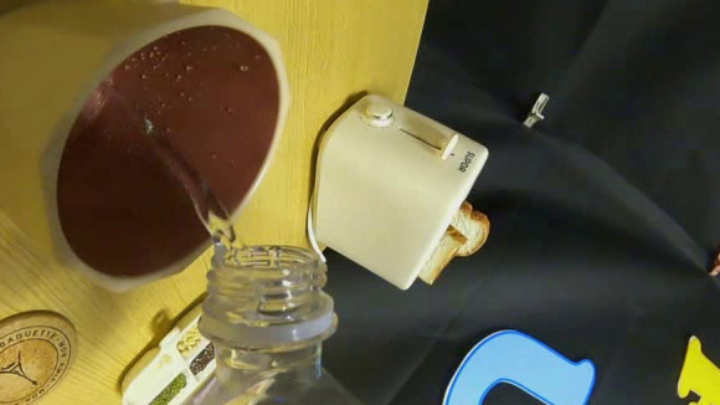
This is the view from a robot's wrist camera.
Measured in 3D, the distance from the round coaster at (14,362) to the small cream toaster at (392,190) is 0.350 metres.
Measured in 3D, the distance from the thin stream at (190,184) to the surface at (478,322) is 0.670 metres.
Measured in 3D, the distance from the surface at (450,77) to the surface at (18,283) is 1.076 metres.
